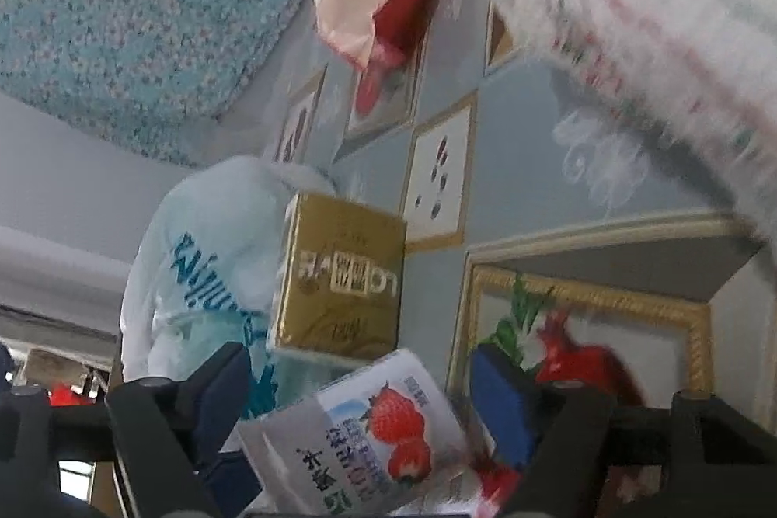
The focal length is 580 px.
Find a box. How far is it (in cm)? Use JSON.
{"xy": [338, 290], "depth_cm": 25.3}
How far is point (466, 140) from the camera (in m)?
0.24
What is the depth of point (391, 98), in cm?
34.0
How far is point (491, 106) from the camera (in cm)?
22.4
